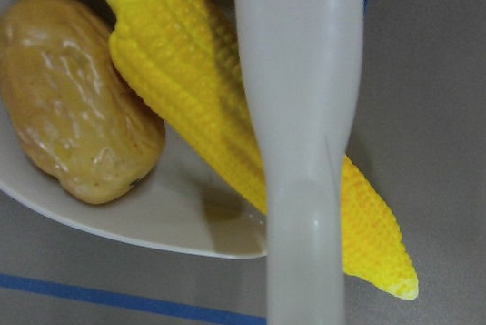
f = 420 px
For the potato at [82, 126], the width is 48 mm.
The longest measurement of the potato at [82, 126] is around 90 mm.
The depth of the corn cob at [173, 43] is 160 mm.
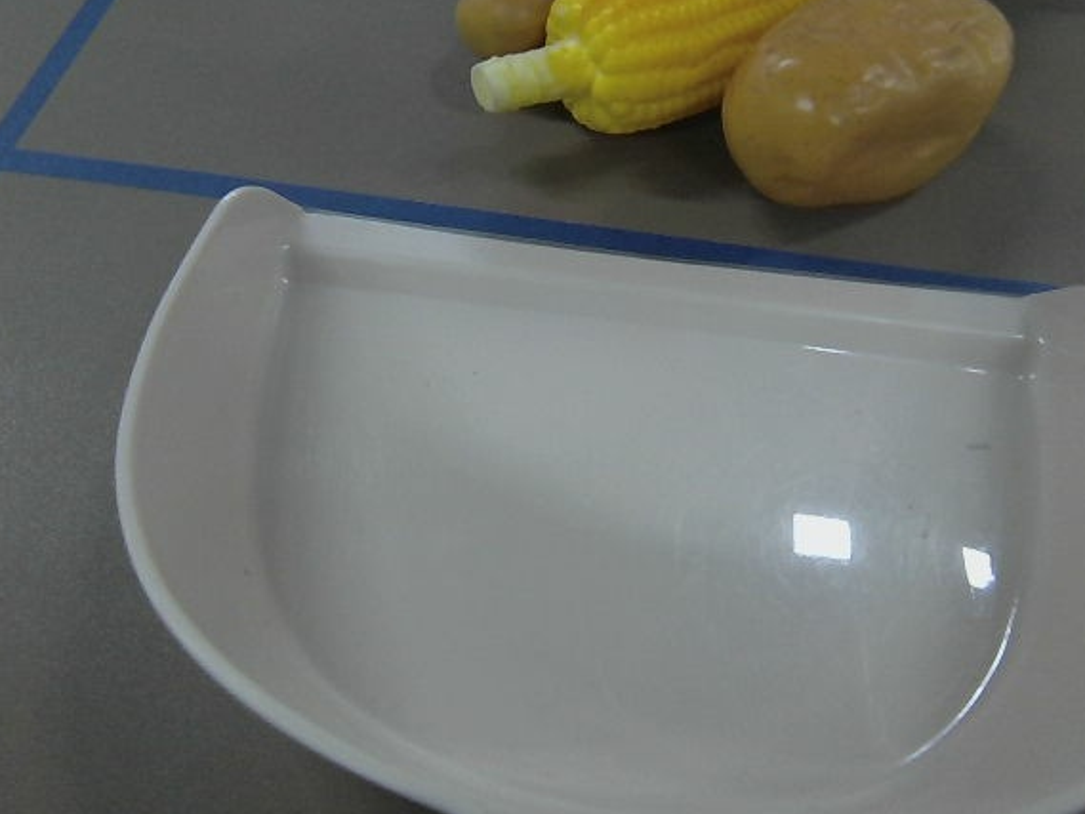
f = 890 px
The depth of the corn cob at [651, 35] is 260 mm.
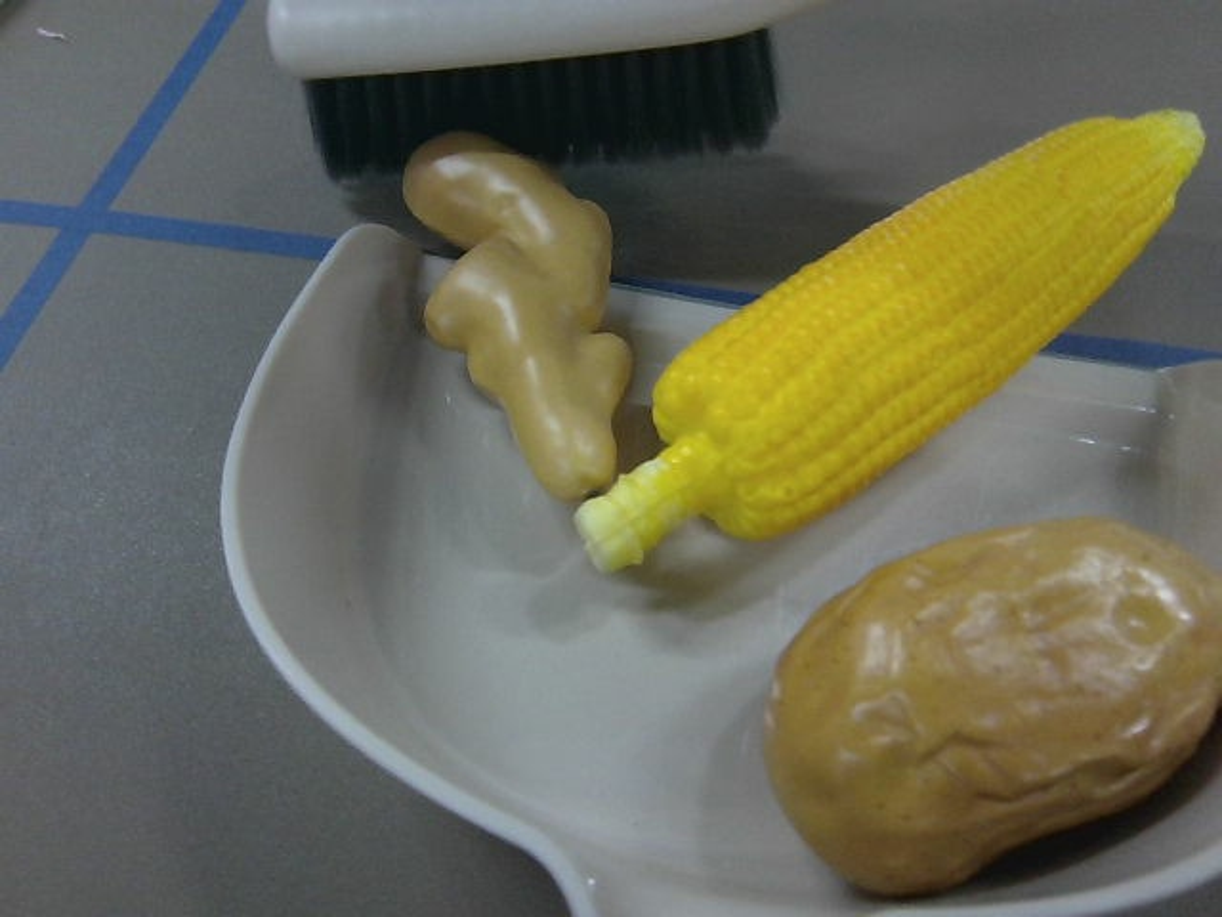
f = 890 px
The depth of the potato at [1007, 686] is 150 mm.
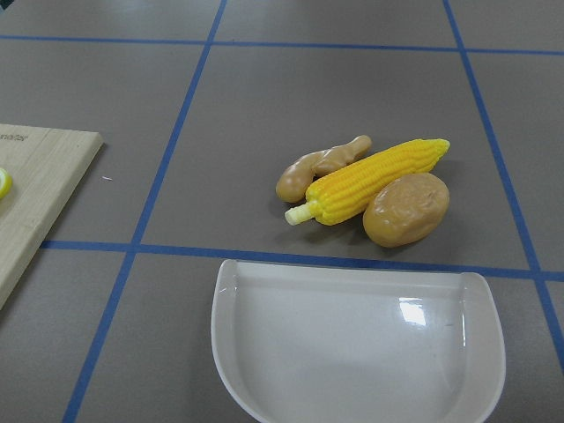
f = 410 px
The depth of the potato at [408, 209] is 374 mm.
